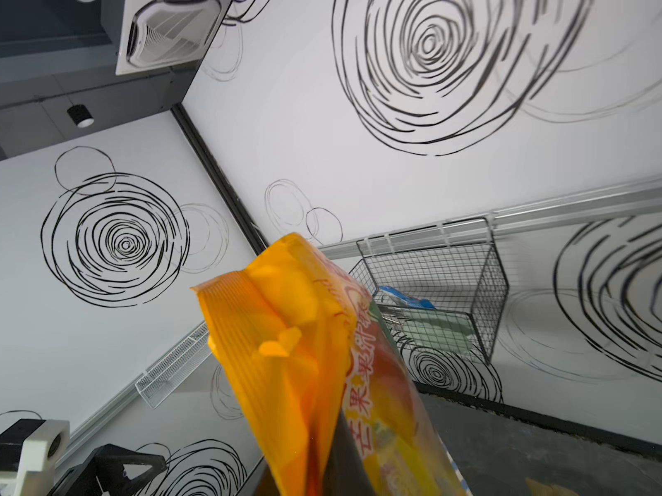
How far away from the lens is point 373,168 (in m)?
0.543

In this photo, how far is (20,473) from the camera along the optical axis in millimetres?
229

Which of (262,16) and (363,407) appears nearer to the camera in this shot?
(363,407)

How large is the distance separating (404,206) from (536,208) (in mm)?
199

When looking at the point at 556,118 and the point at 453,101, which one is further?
the point at 453,101

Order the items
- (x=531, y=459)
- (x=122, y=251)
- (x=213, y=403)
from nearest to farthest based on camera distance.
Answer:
(x=531, y=459), (x=122, y=251), (x=213, y=403)

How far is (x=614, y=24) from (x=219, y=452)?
3.550 feet

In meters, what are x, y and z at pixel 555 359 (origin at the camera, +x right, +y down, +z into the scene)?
(0.407, 0.191, 0.542)

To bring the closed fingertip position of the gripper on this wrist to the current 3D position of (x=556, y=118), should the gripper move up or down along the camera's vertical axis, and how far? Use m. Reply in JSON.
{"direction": "up", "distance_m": 0.198}

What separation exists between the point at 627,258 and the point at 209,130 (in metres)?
0.939

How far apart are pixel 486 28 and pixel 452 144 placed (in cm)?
13.5

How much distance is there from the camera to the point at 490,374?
2.135ft

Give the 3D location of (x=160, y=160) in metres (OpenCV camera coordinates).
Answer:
(-0.493, -0.236, 0.761)

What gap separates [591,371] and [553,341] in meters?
0.066

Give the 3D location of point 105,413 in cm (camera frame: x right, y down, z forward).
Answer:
(-52.0, 35.6, 60.2)

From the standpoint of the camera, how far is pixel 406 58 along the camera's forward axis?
41.7 centimetres

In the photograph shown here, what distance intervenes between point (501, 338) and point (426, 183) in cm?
34.2

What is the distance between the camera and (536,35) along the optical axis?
333mm

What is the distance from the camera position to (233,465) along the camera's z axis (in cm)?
79.8

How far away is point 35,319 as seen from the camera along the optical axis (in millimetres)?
555

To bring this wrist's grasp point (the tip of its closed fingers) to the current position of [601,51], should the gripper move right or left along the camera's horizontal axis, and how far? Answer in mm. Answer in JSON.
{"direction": "right", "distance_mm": 290}

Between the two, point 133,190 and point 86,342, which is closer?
point 86,342

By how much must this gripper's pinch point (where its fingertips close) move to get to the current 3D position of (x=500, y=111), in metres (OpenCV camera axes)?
(0.232, -0.220, 0.292)

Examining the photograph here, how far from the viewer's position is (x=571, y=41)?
0.321 m

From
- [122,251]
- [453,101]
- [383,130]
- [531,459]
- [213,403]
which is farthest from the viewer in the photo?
[213,403]

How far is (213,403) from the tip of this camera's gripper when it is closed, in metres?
0.852

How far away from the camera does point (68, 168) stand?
24.47 inches
